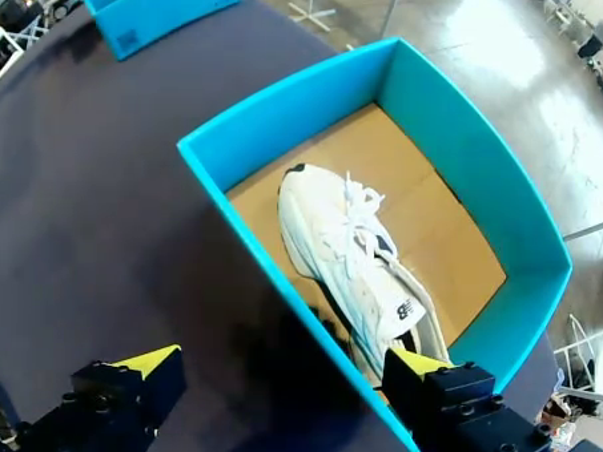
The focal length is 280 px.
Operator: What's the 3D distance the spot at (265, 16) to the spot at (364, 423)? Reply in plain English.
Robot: Straight-line distance, the spot at (265, 16) to the spot at (364, 423): 29.2 in.
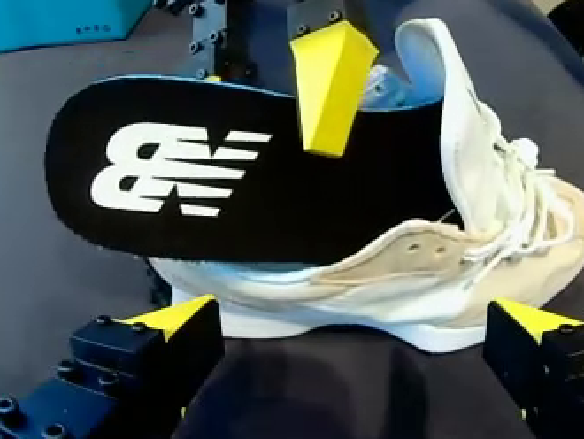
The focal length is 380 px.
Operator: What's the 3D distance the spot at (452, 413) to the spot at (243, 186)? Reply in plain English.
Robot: Straight-line distance, the spot at (452, 413) to the spot at (243, 186): 7.2 in.
